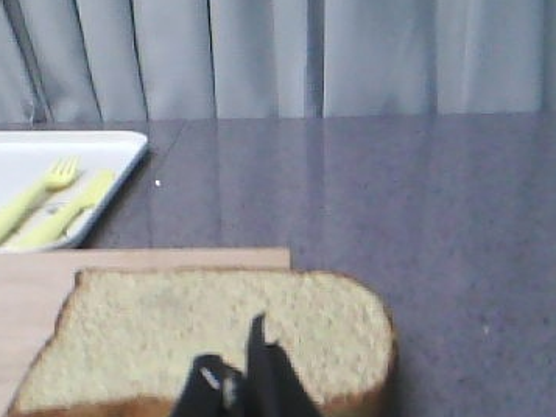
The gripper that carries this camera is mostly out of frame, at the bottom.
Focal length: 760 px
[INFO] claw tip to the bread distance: 0.175 m.
